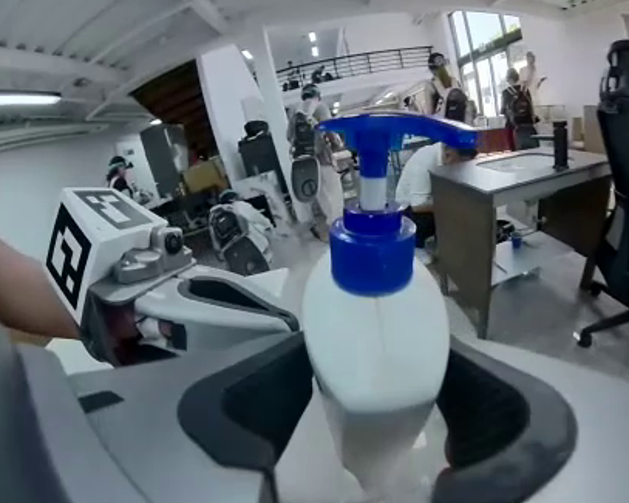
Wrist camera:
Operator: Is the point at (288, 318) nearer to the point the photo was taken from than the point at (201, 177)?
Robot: Yes
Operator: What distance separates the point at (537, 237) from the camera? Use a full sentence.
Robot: The range from the camera to the point at (537, 237) is 100.2 cm.
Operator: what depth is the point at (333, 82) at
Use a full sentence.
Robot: From the viewpoint of this photo, the point at (333, 82) is 715.3 cm away.
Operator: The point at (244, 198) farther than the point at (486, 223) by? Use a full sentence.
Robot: The point at (244, 198) is farther from the camera than the point at (486, 223) by 216.5 cm.
